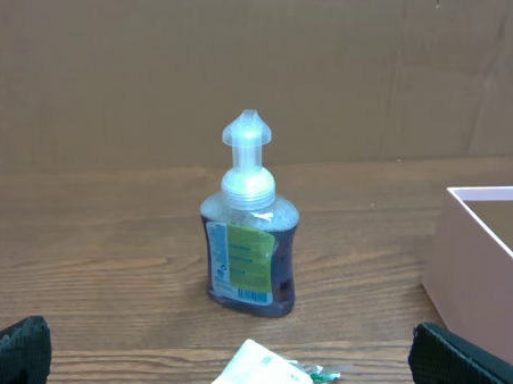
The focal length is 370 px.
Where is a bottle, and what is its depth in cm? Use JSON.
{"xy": [250, 217], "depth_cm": 28.4}
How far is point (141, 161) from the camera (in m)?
0.619
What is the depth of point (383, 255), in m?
0.396
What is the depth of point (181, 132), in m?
0.594
